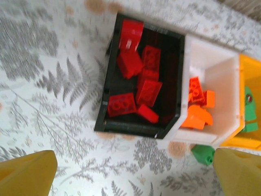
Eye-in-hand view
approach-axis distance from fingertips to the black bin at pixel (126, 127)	13.8 cm
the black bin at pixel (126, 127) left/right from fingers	left: 1.1 cm
